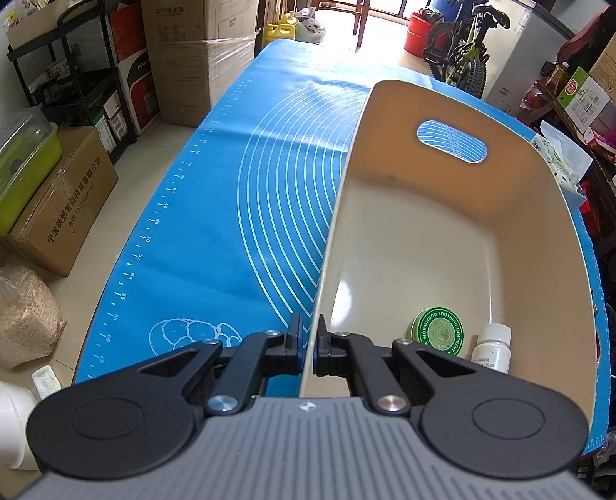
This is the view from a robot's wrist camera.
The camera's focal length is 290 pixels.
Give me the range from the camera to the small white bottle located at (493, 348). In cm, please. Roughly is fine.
I'd estimate 19 centimeters.
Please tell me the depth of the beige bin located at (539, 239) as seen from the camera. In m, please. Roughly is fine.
Roughly 0.20 meters.
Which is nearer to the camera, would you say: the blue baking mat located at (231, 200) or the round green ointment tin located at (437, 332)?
The round green ointment tin, it seems.
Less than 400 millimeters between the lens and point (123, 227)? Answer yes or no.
No.
